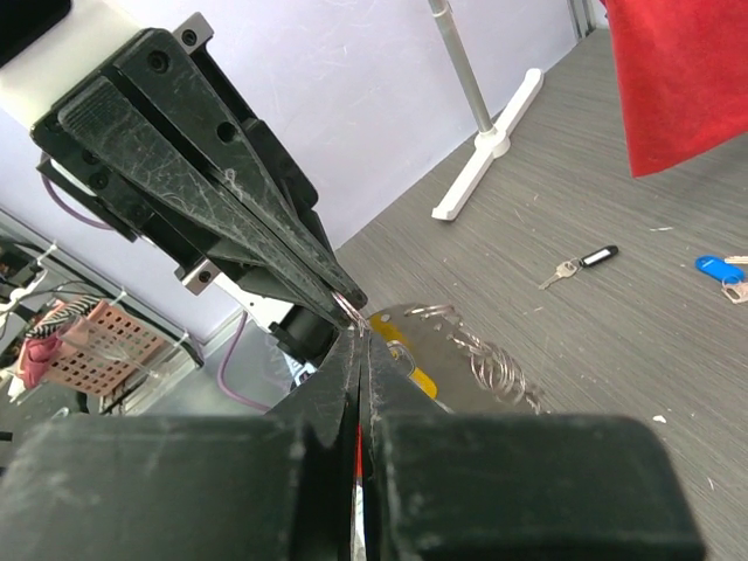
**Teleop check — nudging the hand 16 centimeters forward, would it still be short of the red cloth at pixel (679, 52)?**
Yep

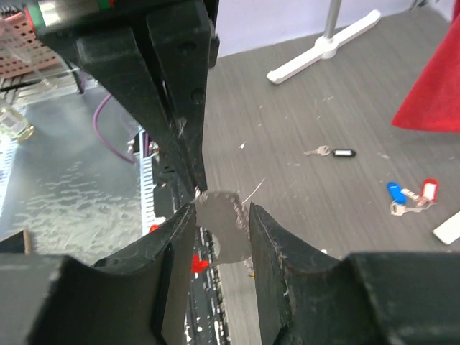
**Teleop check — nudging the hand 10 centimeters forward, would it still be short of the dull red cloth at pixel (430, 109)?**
Yep

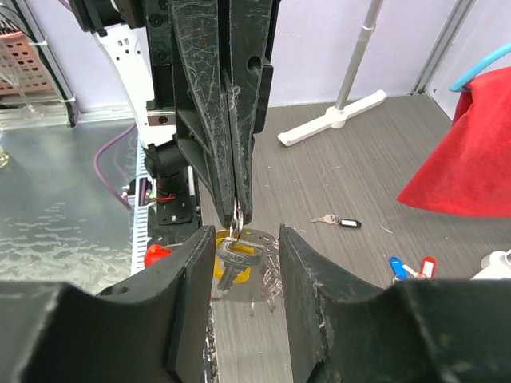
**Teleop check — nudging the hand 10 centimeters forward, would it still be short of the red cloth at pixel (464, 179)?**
Yep

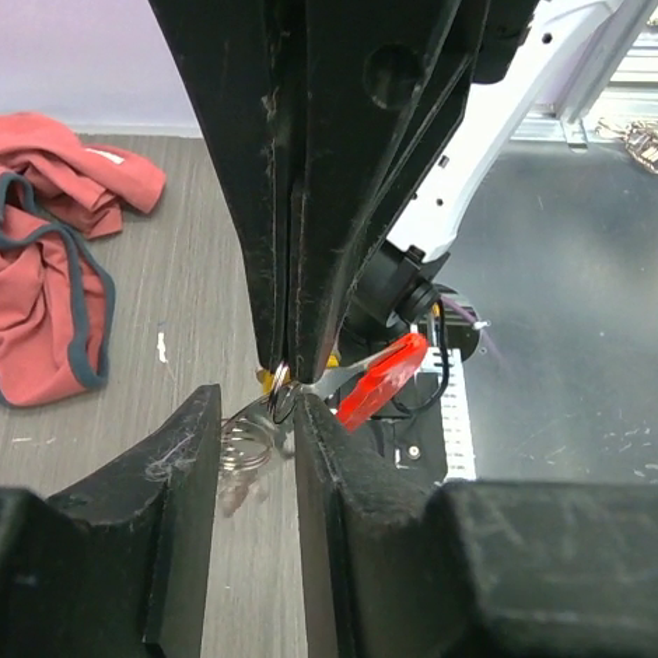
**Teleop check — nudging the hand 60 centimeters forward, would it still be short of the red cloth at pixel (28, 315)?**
Nope

